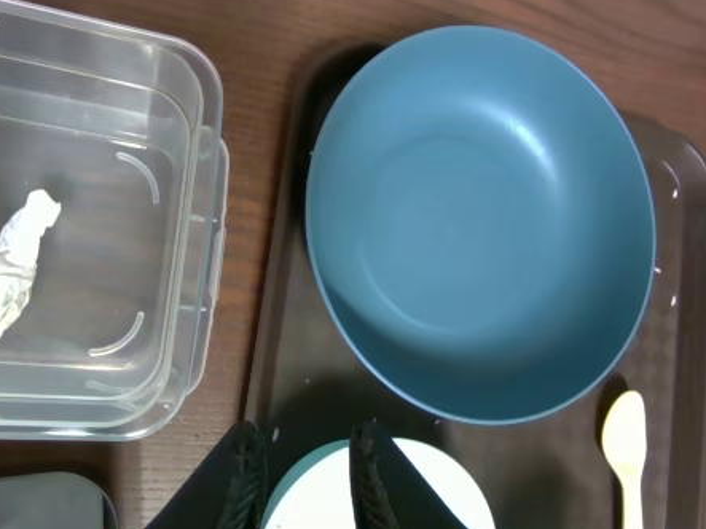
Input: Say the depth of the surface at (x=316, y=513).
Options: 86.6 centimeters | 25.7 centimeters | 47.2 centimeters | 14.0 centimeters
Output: 25.7 centimeters
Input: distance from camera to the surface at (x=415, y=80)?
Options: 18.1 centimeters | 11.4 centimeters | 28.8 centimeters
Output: 28.8 centimeters
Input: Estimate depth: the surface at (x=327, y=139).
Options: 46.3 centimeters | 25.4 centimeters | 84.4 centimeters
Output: 25.4 centimeters
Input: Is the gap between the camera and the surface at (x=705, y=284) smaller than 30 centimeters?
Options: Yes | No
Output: No
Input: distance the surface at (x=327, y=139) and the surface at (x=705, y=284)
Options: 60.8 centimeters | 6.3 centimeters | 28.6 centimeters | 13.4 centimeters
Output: 28.6 centimeters
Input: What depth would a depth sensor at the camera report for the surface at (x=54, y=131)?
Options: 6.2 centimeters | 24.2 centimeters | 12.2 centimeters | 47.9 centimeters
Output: 24.2 centimeters
